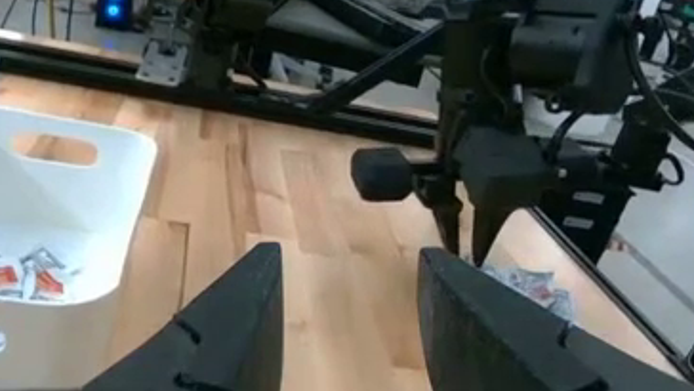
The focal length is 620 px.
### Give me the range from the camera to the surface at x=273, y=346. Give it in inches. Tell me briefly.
Seen from the camera, the surface at x=273, y=346 lies at a depth of 3.5 in.

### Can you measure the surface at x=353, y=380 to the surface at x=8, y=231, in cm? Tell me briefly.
As the crow flies, the surface at x=353, y=380 to the surface at x=8, y=231 is 26.4 cm.

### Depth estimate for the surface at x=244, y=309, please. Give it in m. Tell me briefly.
The depth of the surface at x=244, y=309 is 0.079 m.

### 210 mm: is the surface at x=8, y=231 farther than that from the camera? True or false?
True

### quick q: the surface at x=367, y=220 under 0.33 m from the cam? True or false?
False

